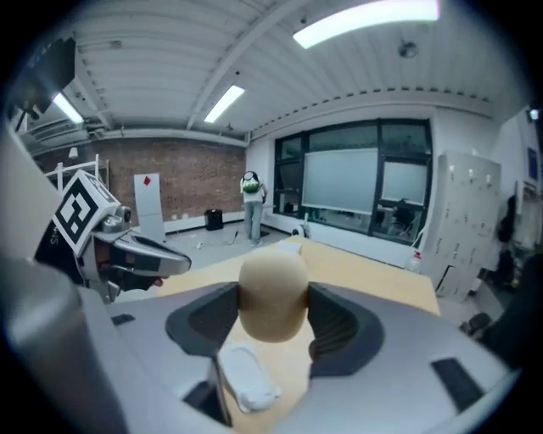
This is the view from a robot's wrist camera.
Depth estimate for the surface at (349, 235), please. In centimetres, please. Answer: 229.2 centimetres
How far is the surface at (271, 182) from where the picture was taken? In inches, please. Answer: 137.6 inches
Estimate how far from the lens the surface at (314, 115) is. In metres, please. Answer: 2.044 metres
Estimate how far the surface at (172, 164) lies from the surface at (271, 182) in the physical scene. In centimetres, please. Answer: 264.3 centimetres
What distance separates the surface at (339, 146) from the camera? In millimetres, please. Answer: 2261 millimetres
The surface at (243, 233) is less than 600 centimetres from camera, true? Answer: yes
